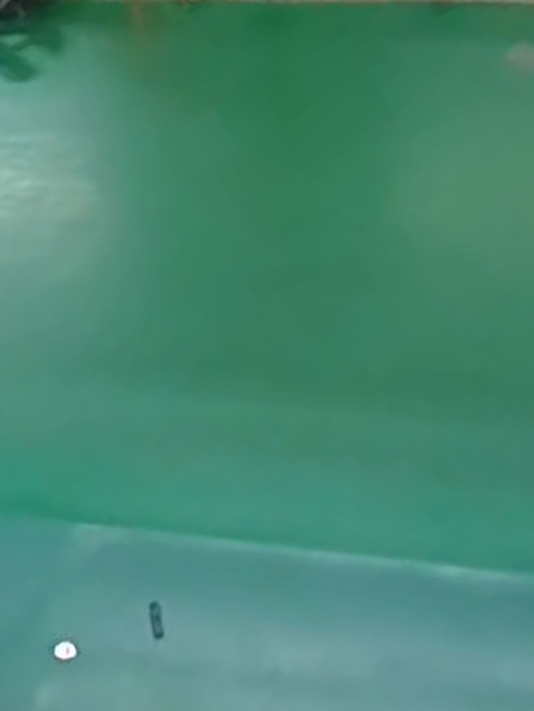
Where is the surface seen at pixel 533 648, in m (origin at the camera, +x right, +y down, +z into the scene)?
(0.101, 0.108, 0.390)

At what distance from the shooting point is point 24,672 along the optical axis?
41.3 cm

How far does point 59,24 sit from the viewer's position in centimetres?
69.3

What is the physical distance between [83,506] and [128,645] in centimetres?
7.2

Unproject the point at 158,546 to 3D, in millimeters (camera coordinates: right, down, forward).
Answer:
(-46, 79, 440)

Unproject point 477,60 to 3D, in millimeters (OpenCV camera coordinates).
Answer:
(145, -202, 650)

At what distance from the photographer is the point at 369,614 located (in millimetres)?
402

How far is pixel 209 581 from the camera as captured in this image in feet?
1.395

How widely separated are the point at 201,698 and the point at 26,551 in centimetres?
10.2

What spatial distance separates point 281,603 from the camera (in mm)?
413

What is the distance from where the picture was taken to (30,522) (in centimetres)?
45.3

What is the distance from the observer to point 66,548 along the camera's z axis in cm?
44.2

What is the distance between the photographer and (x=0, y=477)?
469mm

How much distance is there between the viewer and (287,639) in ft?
1.321
